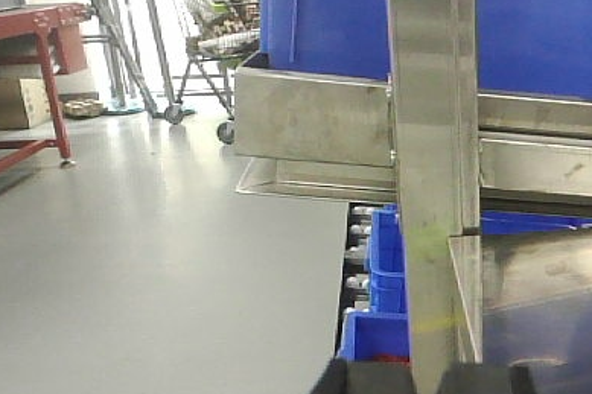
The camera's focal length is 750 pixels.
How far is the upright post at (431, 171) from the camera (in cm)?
56.7
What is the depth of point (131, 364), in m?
1.762
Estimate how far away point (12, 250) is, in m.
2.516
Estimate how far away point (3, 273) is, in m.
2.327
